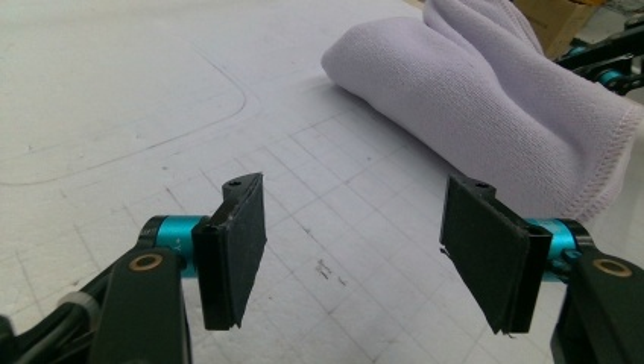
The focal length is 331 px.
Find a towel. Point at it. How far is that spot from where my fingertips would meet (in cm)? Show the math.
Where the fingertips would meet: pixel (349, 203), depth ≈ 11.4 cm
Towel: pixel (488, 106), depth ≈ 18.2 cm
Forward = object depth - fingertip depth = 18.2 - 11.4 = 6.8 cm
Right of the fingertips ≈ 8.2 cm
Down from the fingertips ≈ -4.9 cm
Total distance = sqrt(forward^2 + right^2 + down^2) = sqrt(6.8^2 + 8.2^2 + (-4.9)^2) = 11.7 cm
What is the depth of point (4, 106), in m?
0.179
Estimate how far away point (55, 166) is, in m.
0.157
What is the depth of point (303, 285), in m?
0.139
